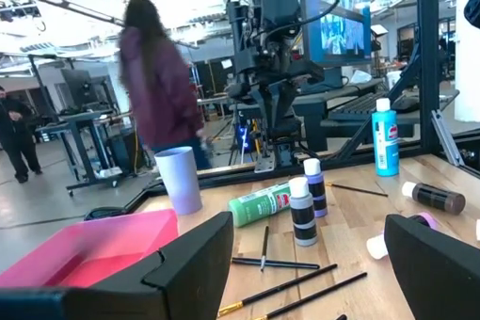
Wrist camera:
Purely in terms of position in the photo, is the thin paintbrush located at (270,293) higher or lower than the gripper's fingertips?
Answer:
In the photo, the thin paintbrush located at (270,293) appears lower than the gripper's fingertips.
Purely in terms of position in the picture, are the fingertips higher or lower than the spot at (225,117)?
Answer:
In the picture, the fingertips appear lower than the spot at (225,117).
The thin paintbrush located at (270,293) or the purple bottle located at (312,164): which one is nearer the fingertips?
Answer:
The thin paintbrush is nearer.
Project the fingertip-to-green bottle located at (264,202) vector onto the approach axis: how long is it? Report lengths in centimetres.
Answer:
About 38.1 centimetres.
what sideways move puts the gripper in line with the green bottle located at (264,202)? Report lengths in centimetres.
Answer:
Approximately 4.3 centimetres to the left.
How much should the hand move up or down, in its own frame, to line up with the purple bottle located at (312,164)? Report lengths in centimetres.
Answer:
It's 9.9 centimetres down.
